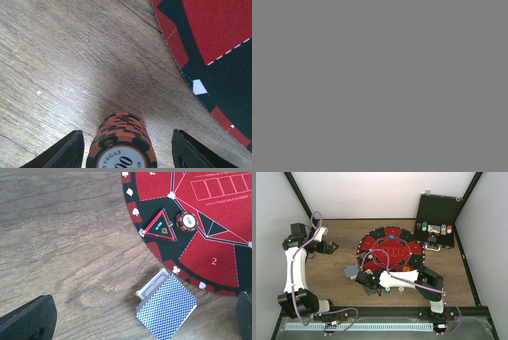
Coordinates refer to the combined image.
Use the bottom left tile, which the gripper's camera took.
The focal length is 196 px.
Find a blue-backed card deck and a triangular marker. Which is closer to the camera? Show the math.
Blue-backed card deck: at (167, 313), depth ≈ 30.1 cm
Triangular marker: at (161, 227), depth ≈ 37.5 cm
Compare the depths: 30.1 < 37.5
Closer: blue-backed card deck
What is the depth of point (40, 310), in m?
0.08
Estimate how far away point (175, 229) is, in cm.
38.8
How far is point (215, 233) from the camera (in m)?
0.41
